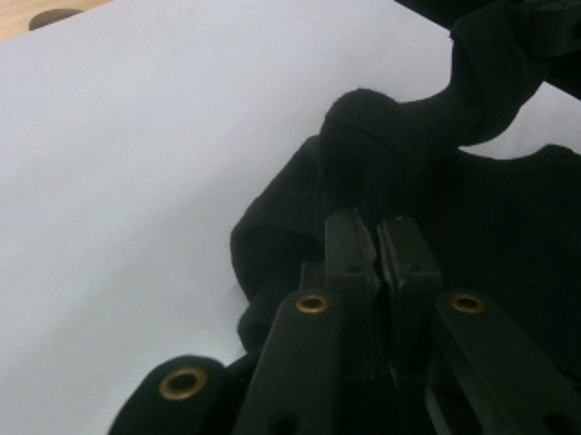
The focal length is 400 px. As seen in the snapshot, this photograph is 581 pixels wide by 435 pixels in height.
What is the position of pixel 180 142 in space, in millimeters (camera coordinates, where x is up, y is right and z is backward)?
(47, -67, -252)

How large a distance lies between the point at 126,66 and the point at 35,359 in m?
0.195

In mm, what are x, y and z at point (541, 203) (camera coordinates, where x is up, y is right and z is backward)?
(10, 186, -273)

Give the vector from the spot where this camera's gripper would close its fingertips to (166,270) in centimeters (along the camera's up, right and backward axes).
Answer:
(-2.0, -8.3, -9.3)

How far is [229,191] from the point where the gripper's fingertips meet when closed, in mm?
140

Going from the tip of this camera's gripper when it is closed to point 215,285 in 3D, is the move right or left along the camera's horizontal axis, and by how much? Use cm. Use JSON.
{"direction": "left", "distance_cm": 5.8}

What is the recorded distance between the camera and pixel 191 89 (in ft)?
0.917

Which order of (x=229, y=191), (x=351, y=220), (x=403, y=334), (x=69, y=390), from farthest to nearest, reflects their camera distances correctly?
(x=229, y=191), (x=69, y=390), (x=351, y=220), (x=403, y=334)

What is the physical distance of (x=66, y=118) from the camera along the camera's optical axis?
0.812 feet

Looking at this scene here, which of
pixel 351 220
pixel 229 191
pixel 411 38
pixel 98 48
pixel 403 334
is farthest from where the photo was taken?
pixel 411 38

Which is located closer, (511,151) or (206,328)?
(206,328)

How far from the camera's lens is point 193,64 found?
294mm

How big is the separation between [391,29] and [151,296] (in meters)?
0.325

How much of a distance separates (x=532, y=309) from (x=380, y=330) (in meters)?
0.197

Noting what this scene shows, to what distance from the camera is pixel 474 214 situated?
0.261m

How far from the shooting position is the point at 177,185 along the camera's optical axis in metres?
0.234

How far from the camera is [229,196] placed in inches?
9.30

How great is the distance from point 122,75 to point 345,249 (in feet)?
0.810

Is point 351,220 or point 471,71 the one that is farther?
point 471,71

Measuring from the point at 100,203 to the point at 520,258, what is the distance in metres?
0.256

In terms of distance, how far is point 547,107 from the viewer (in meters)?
0.356

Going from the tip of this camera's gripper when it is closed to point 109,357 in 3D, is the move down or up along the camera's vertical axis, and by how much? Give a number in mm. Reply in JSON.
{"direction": "down", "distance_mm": 54}

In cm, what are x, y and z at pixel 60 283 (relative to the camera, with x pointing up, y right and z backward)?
(-3.1, -10.6, -19.4)

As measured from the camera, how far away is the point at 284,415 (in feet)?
0.156

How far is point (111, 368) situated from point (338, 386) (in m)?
0.156

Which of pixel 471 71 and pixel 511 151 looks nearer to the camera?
pixel 471 71

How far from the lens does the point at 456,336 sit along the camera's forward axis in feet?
0.198
